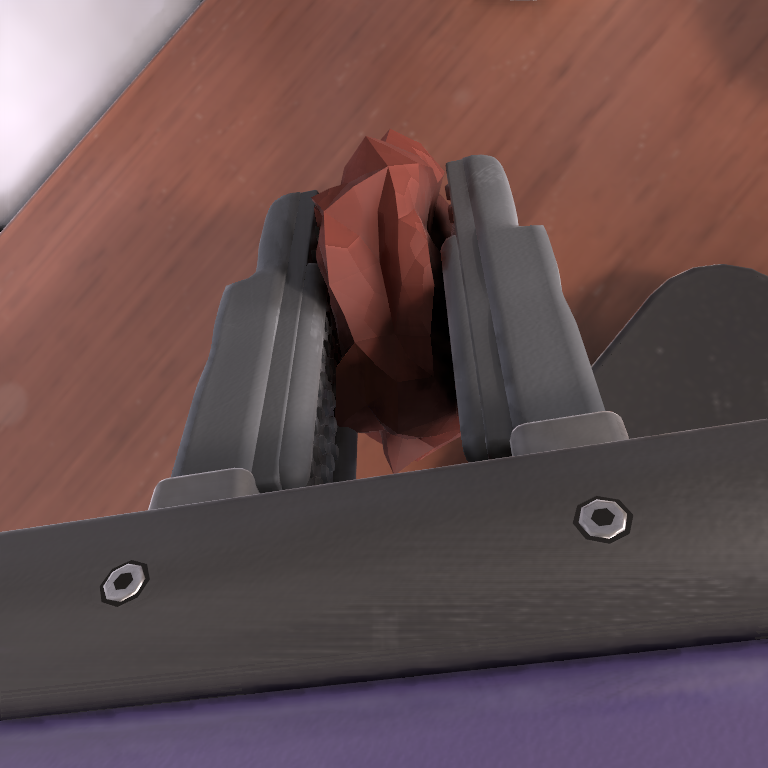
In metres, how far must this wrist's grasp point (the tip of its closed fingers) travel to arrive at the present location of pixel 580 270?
0.07

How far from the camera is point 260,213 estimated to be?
215mm

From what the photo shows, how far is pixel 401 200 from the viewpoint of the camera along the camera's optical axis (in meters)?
0.12

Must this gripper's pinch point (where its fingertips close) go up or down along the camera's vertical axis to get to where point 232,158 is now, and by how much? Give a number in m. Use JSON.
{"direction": "up", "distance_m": 0.038}

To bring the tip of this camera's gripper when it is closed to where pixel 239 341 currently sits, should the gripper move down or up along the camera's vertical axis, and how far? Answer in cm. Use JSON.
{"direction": "down", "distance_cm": 2.4}

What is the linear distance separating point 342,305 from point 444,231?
0.05 meters

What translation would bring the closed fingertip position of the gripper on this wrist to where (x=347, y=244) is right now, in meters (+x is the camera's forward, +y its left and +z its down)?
(-0.039, 0.008, 0.009)

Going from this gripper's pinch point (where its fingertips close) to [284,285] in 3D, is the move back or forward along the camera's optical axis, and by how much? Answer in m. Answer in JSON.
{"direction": "back", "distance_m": 0.032}

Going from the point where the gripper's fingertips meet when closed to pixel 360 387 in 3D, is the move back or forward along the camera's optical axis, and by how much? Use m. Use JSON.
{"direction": "back", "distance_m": 0.032}

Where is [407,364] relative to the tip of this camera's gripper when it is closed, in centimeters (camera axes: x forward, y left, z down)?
(-3.3, -0.1, 2.7)

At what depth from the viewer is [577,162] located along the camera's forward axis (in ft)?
0.66

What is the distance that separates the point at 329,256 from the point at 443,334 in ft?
0.08

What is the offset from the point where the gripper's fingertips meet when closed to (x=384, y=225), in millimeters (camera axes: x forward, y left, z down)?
(-35, 2, 5)

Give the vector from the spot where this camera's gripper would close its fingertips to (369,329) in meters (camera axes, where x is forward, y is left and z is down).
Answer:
(-0.036, 0.005, 0.022)

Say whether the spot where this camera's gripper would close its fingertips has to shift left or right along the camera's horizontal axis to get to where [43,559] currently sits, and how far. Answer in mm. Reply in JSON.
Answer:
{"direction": "left", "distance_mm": 36}

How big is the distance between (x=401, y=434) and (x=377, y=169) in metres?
0.04

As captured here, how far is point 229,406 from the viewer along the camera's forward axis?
0.10m

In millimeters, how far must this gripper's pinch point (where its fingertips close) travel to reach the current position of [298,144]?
83

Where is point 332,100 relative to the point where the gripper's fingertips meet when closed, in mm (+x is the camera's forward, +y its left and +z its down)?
(68, 18, -54)

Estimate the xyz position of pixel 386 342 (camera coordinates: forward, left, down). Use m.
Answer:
(0.117, 0.000, -0.007)
